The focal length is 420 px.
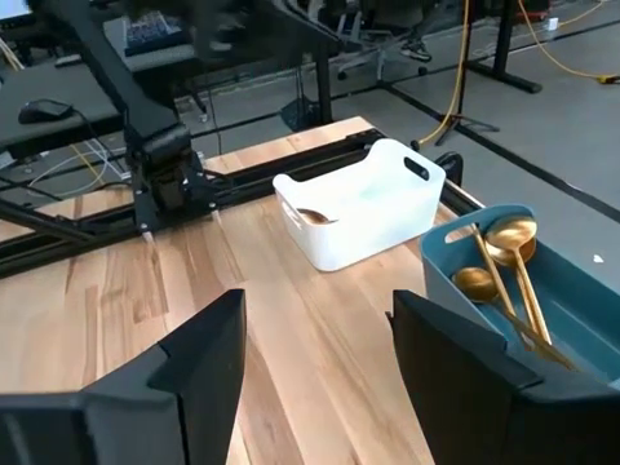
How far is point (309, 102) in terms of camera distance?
9.476ft

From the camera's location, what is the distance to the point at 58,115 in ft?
2.839

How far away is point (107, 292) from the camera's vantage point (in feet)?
1.768

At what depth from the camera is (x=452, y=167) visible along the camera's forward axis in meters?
0.654

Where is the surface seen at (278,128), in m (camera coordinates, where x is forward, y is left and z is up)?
(2.820, 0.219, 0.702)

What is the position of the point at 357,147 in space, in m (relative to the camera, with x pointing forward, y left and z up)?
(0.749, -0.082, 0.150)

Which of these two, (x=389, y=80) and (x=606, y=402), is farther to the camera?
(x=389, y=80)

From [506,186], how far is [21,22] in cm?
294.4

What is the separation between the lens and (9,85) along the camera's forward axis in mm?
1106

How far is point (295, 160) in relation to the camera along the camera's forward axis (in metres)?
0.732

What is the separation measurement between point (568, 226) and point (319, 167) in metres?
1.509

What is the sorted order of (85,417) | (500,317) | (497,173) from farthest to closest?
(497,173)
(500,317)
(85,417)

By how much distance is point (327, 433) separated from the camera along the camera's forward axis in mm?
373

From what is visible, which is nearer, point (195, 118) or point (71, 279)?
point (71, 279)

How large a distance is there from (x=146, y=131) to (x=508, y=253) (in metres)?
0.466

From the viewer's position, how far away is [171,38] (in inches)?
36.61

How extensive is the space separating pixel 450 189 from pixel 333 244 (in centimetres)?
22.5
